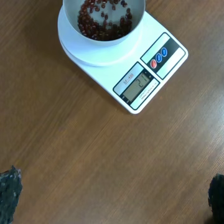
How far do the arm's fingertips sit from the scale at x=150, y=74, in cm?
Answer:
28.5
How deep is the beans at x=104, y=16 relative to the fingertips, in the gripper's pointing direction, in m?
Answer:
0.298
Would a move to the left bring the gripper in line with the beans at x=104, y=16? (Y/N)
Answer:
Y
